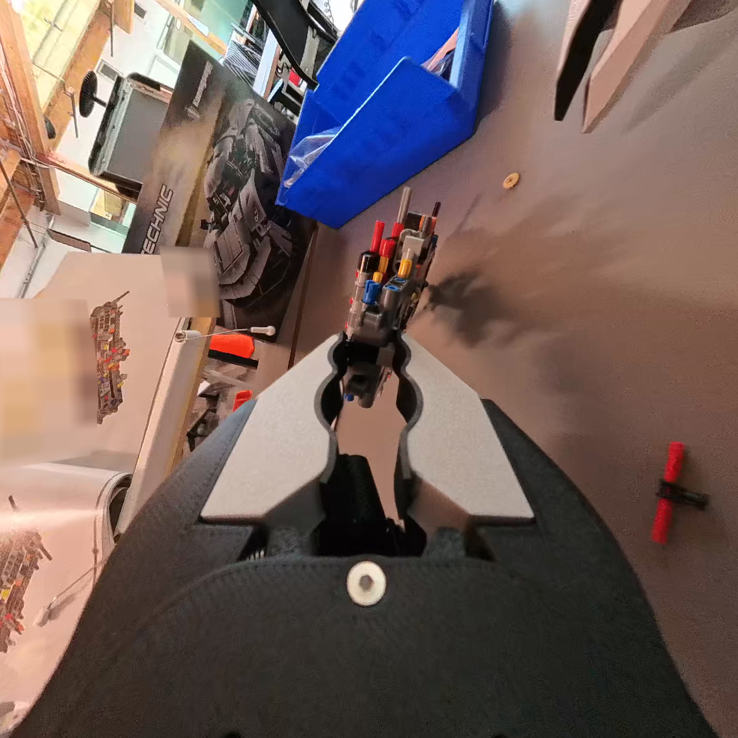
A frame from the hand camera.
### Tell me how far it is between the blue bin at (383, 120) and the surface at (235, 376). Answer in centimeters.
Around 356.2 centimeters.

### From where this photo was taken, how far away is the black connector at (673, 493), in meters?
Somewhere near 0.141 meters.

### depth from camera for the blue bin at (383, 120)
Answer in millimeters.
About 309 millimeters from the camera.

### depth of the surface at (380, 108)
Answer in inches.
Estimated at 11.7 inches.

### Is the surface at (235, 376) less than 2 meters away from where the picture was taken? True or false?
false

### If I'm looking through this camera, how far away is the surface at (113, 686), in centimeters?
4.0 centimeters or so.

